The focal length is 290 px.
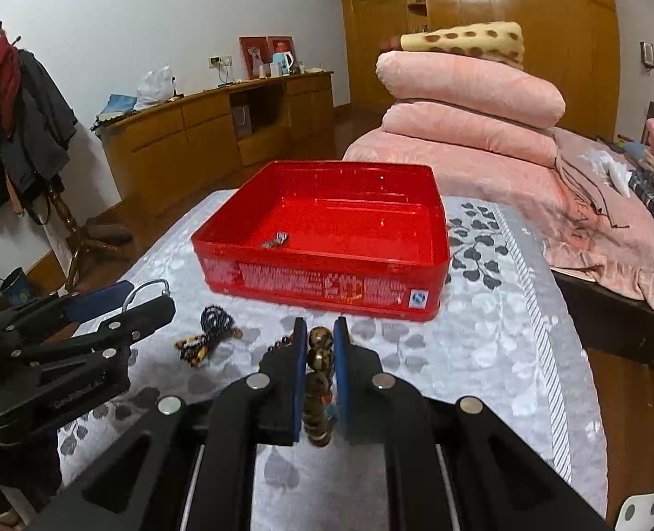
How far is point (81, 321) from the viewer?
0.136m

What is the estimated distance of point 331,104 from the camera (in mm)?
2589

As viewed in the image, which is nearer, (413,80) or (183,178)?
(413,80)

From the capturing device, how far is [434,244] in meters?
0.322

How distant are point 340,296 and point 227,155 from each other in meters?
1.802

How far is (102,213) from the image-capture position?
1.448 meters

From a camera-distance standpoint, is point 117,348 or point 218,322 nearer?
point 117,348

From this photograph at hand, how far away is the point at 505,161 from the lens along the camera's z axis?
0.719 m

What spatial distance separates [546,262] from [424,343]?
222 mm

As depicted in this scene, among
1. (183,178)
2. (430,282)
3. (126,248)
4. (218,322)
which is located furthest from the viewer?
(183,178)

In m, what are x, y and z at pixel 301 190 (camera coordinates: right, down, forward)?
(-0.040, -0.120, 0.445)

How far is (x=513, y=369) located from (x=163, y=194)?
68.41 inches

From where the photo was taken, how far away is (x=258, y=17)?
6.166ft

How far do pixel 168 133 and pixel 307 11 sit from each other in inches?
98.14

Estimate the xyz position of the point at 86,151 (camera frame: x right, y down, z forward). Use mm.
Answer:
(-1503, -706, 1208)

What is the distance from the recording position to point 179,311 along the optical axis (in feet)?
0.914

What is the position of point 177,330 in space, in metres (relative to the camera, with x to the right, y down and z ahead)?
(-0.152, 0.067, 0.258)

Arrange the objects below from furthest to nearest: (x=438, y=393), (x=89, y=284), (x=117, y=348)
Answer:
1. (x=89, y=284)
2. (x=438, y=393)
3. (x=117, y=348)

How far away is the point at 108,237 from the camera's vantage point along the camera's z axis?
1268mm

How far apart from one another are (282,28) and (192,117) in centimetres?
177.4

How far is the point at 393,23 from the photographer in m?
2.583

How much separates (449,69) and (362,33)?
10.966ft

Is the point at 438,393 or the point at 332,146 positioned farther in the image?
the point at 332,146
